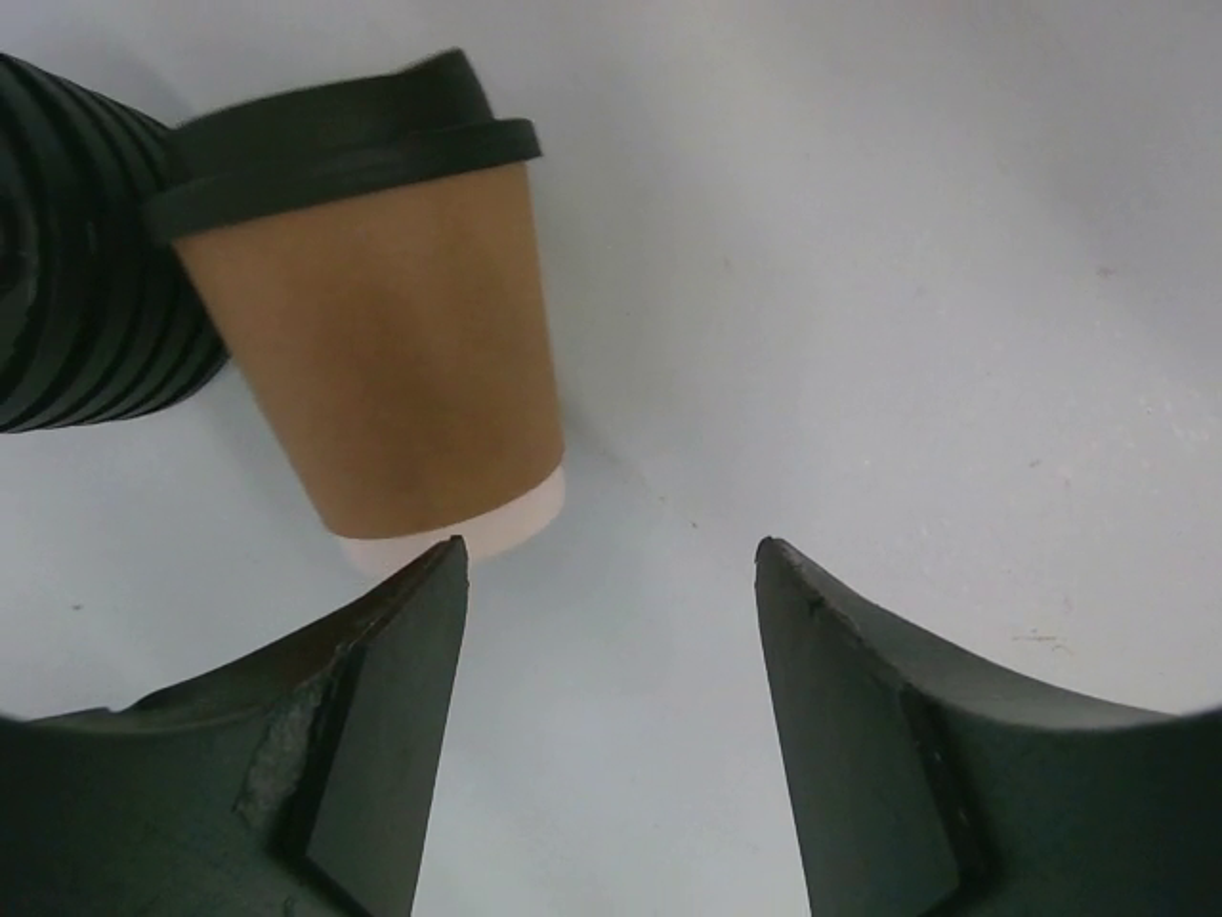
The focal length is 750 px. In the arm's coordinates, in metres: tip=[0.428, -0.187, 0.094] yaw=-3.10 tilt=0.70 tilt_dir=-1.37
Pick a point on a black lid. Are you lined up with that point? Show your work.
Black lid: at (302, 148)
Where the gripper would land if lowered straight down: (645, 476)
Error right in the image ~ -0.055 m
Error up in the image ~ 0.077 m
Image right, in the arm's axes = (cos(yaw), sin(yaw)) = (cos(-3.10), sin(-3.10)) = (-0.999, -0.042)
Image up, in the arm's axes = (-sin(yaw), cos(yaw)) = (0.042, -0.999)
Move = error right * image right + error up * image up = -0.055 * (-0.999, -0.042) + 0.077 * (0.042, -0.999) = (0.058, -0.075) m
New position = tip + move = (0.428, -0.187) + (0.058, -0.075) = (0.486, -0.262) m
Distance to move = sqrt(0.058**2 + (-0.075)**2) = 0.095 m
Lined up (within 0.02 m)? 0.095 >= 0.02, so no
